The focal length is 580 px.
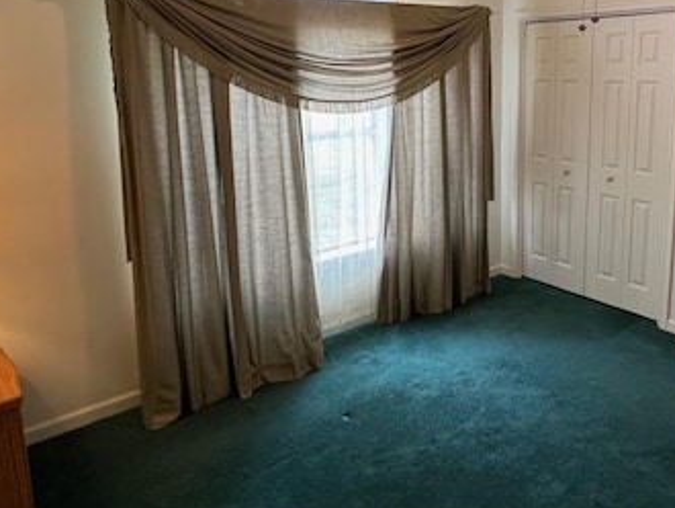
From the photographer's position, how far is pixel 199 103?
277cm

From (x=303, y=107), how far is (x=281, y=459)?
1702 millimetres

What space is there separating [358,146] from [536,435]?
1.85 meters

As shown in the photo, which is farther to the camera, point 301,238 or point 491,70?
point 491,70

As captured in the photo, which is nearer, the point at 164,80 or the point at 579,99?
the point at 164,80

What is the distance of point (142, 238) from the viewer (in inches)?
109

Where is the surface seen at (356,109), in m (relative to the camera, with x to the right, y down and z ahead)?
(0.12, -0.83, 3.26)

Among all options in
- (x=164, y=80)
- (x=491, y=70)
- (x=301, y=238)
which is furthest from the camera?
(x=491, y=70)

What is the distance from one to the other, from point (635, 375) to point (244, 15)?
9.02ft

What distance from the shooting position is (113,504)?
2.56 metres

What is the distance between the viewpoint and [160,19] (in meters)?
2.58

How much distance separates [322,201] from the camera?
3447mm

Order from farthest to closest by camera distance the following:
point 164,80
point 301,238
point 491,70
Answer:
point 491,70 → point 301,238 → point 164,80

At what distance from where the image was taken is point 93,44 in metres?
2.63

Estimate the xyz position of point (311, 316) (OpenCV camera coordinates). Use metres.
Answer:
(-0.11, 0.32, 3.35)

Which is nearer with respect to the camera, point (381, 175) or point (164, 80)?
point (164, 80)

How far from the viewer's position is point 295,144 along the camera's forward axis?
121 inches

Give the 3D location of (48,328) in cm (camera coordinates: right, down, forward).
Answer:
(-123, 30, 288)

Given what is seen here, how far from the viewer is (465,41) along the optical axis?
11.5 feet

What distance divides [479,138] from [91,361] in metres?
2.54

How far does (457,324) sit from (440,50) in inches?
69.2

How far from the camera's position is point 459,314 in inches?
153

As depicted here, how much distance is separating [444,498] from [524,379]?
0.96 metres
